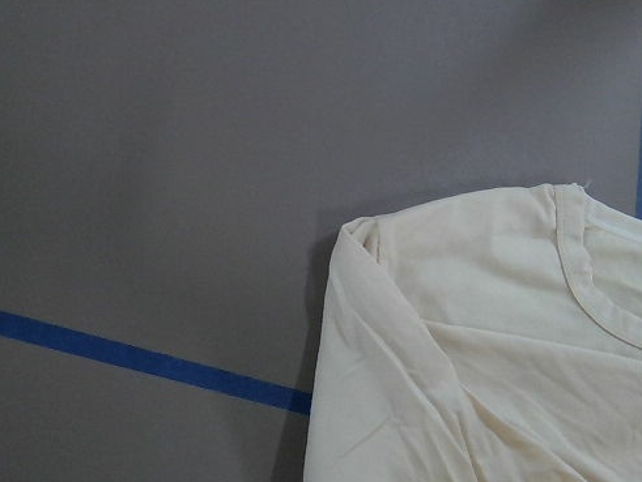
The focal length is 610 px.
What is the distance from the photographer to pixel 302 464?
0.285 meters

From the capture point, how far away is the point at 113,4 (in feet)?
1.019

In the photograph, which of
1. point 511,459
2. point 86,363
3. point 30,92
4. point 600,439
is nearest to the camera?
point 86,363

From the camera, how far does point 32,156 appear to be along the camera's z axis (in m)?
0.280

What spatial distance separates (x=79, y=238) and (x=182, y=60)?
0.350 feet

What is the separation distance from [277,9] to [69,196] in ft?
0.504

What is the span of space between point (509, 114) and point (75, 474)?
0.991ft

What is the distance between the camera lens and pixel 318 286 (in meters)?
0.308

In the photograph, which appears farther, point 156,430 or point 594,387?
point 594,387

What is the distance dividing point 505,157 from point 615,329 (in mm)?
118

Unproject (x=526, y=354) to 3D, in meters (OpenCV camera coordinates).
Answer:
(0.111, 0.062, 0.330)

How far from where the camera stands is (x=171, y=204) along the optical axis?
11.59 inches

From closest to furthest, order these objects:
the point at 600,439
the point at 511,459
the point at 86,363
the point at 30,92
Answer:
the point at 86,363
the point at 30,92
the point at 511,459
the point at 600,439

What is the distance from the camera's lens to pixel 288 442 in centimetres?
28.5

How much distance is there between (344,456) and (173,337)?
0.319 feet

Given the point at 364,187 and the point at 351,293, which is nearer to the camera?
the point at 351,293

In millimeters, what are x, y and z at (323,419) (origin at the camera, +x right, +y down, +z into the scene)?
(1, 84, 287)

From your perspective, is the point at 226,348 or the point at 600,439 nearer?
the point at 226,348

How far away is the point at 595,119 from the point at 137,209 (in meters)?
0.290

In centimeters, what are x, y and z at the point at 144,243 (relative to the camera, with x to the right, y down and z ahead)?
(-8.3, 0.1, 28.6)

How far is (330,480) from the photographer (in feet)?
0.912

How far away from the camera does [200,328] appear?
28.4cm

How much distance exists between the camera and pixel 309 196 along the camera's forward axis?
317 millimetres
